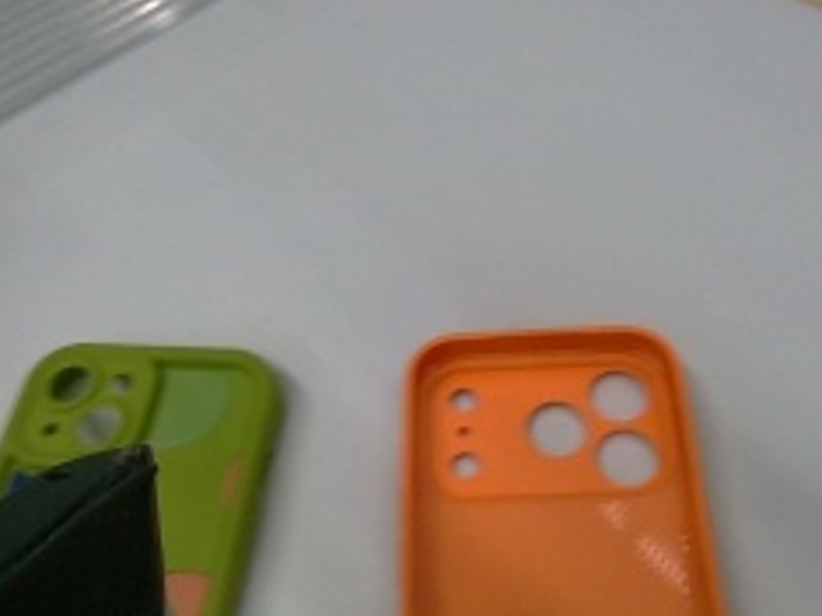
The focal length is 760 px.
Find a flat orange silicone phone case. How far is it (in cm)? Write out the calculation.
Location: (571, 572)
Opposite edges: (404, 581), (718, 581)
Apparent size = 718 − 404 = 314 px
True size ≈ 7.6 cm
Distance from the camera = focal length × true size / apparent size = 760 × 7.6 / 314 = 18.4 cm
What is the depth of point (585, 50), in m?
0.290
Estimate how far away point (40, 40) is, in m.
0.324
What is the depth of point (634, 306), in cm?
22.9
